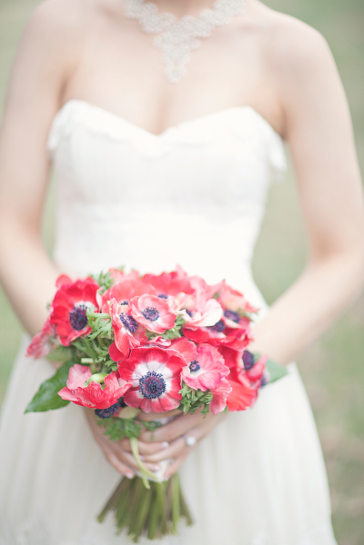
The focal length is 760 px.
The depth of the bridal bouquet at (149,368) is 833 millimeters.
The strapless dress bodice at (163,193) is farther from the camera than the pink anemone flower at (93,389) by 271 millimeters.
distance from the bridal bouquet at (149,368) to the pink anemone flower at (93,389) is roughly 65 millimeters
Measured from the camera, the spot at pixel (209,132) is 1063 millimeters away.
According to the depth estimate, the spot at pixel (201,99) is 1078 millimeters from the camera.
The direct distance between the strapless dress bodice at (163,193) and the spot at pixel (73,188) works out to 132 millimeters.
